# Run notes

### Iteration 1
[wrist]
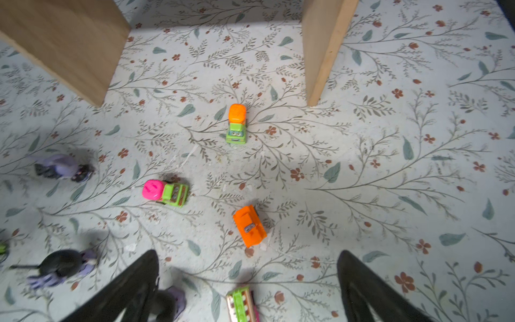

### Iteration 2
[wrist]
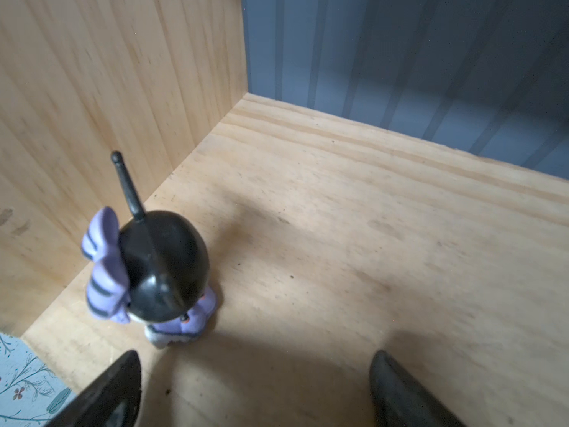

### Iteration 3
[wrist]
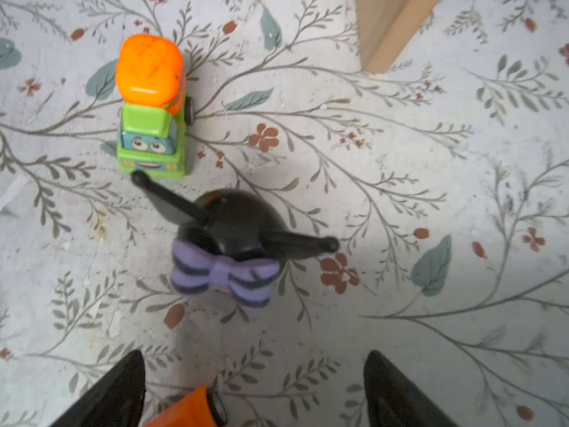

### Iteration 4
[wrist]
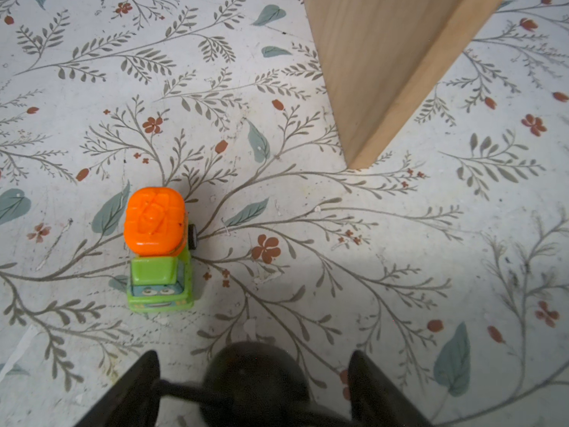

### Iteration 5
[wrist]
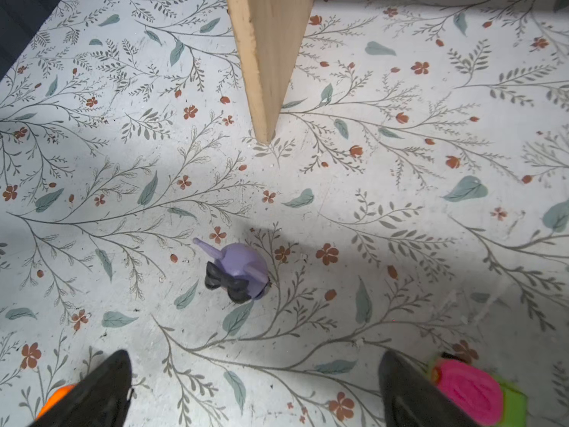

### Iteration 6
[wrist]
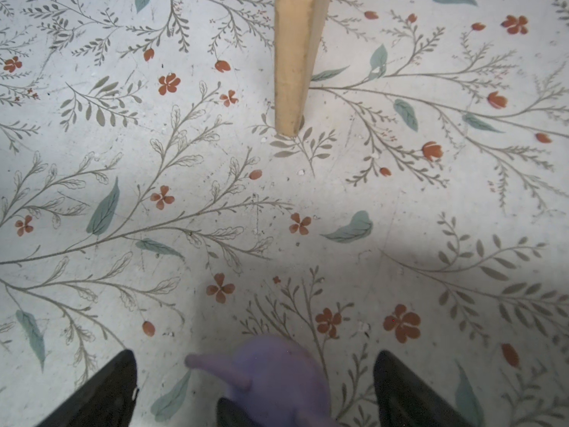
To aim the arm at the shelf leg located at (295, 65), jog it 1.9 cm right and 9.2 cm up.
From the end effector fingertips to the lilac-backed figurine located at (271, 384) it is 1.6 cm.
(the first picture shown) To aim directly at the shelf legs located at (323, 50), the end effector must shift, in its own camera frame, up.
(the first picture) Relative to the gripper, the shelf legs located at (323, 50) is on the right.
